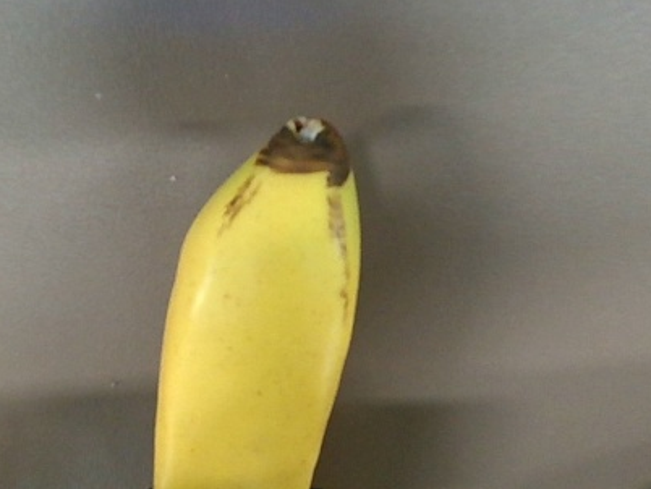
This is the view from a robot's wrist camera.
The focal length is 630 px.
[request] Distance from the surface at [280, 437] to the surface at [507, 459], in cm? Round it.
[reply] about 8 cm
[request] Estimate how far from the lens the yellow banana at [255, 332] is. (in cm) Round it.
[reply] about 11 cm
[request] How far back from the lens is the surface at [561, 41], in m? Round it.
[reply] about 0.12 m
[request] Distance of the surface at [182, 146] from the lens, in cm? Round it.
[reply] about 13 cm
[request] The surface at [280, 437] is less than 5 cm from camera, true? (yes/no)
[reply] no
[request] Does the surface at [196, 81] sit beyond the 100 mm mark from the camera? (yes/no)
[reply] yes
